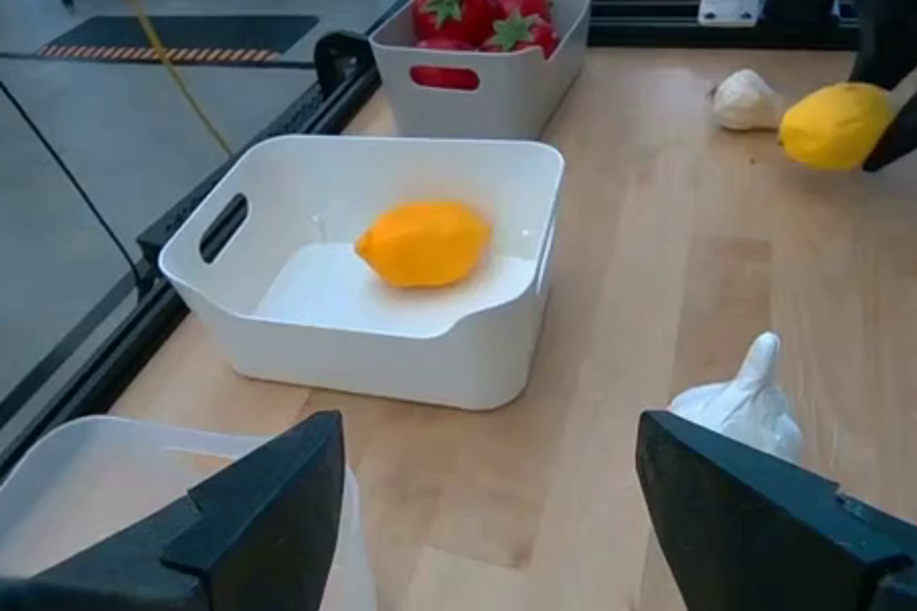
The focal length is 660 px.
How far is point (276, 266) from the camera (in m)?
0.437
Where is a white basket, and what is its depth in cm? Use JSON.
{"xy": [292, 284], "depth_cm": 43.2}
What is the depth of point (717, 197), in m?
0.444
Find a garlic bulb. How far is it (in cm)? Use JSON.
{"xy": [745, 100], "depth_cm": 47.3}
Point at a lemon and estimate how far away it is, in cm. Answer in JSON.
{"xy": [837, 122], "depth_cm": 40.6}
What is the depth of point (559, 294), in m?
0.397
